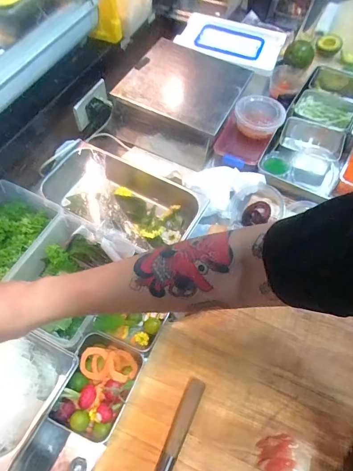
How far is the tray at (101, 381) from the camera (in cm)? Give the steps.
Opposite edges: (116, 341), (74, 433)
Real size ≈ 15.4 cm
Size in pixels = √((116 − 74)² + (433 − 341)²) = 101 px
Focal length ≈ 350 px
Depth = focal length × real size / size in pixels = 350 × 15.4 / 101 = 53.4 cm
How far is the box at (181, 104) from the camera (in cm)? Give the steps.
Opposite edges: (118, 82), (223, 125)
Real size ≈ 26.9 cm
Size in pixels = √((223 − 118)² + (125 − 82)²) = 113 px
Depth = focal length × real size / size in pixels = 350 × 26.9 / 113 = 83.3 cm
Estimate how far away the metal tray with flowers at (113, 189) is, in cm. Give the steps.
Opposite edges: (55, 165), (191, 233)
Real size ≈ 31.1 cm
Size in pixels = √((191 − 55)² + (233 − 165)²) = 152 px
Depth = focal length × real size / size in pixels = 350 × 31.1 / 152 = 71.6 cm
